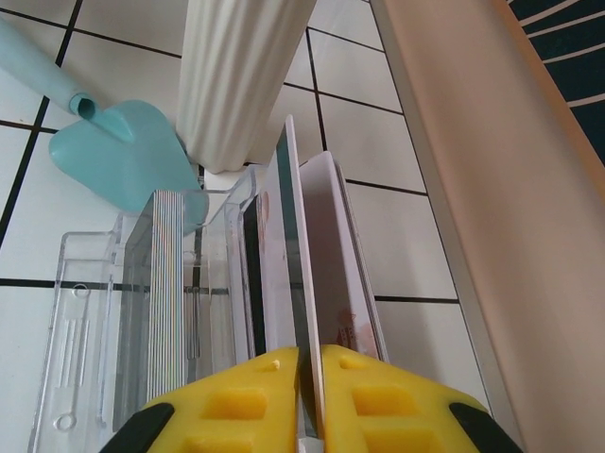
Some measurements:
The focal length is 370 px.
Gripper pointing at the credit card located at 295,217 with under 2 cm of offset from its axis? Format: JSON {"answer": false}
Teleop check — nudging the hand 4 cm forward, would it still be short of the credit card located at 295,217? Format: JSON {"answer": false}
